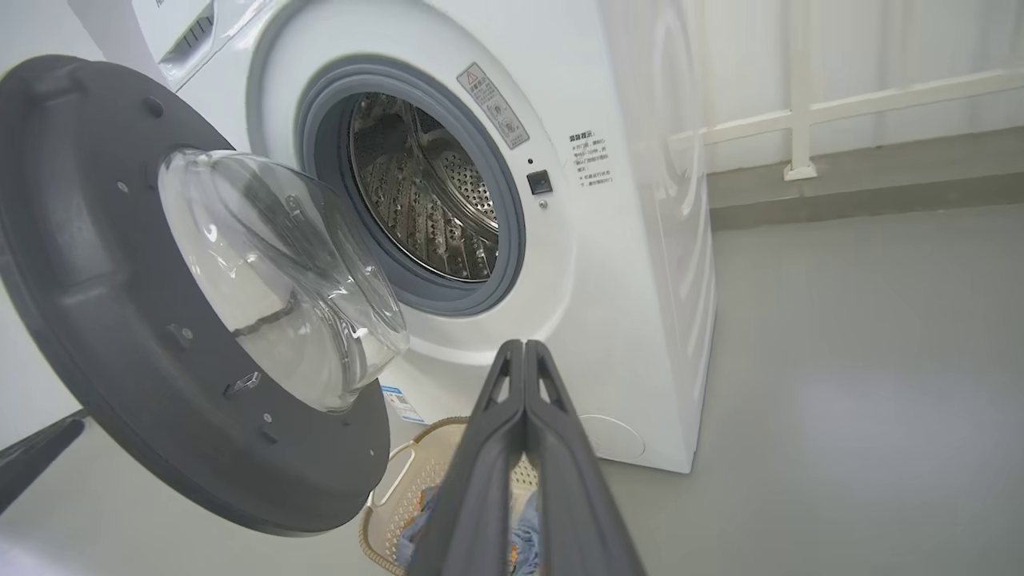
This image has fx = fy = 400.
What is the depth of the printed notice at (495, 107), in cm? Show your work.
True size ≈ 7.8 cm
Opposite edges: (466, 69), (522, 142)
Size in pixels = √((522 − 466)² + (142 − 69)²) = 92 px
Depth = focal length × true size ÷ size in pixels = 400 × 7.8 ÷ 92 = 33.9 cm
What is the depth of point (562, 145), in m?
0.330
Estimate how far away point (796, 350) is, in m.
0.654
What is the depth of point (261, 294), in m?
0.280
